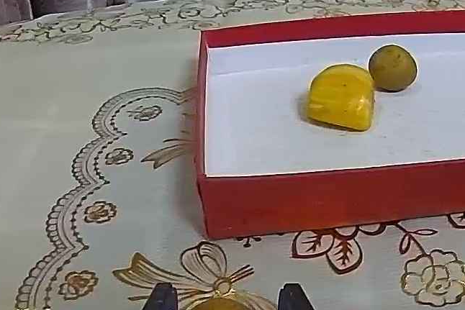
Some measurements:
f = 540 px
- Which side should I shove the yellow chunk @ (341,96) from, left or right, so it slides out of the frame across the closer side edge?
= left
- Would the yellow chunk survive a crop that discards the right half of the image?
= no
